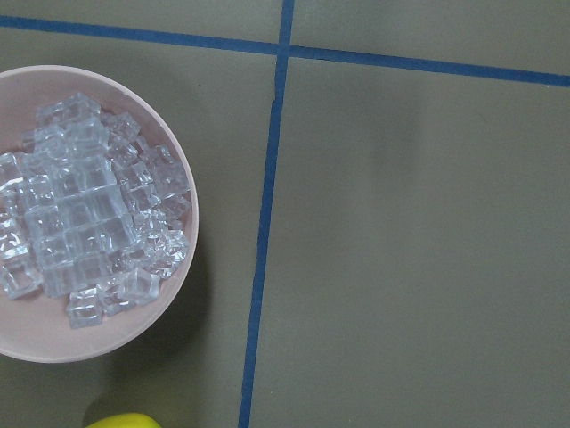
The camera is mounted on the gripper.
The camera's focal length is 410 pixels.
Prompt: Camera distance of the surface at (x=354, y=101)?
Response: Somewhere near 0.372m.

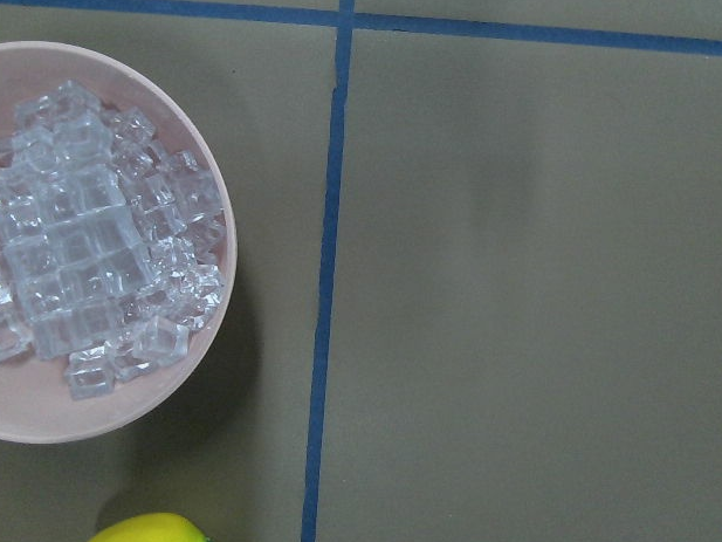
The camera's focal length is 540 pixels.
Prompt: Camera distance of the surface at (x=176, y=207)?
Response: Somewhere near 0.315m.

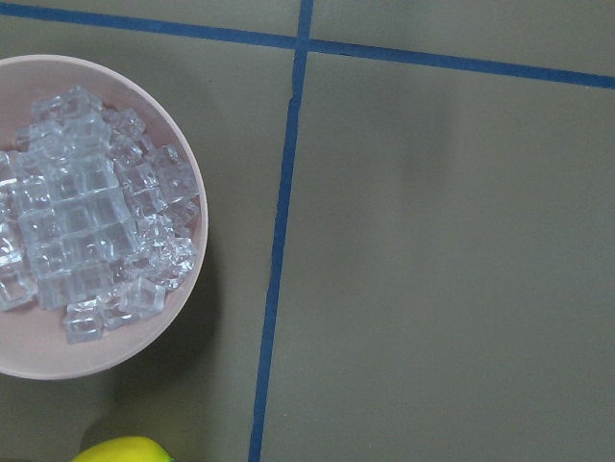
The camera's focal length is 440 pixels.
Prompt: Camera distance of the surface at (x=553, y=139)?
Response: Somewhere near 0.374m.

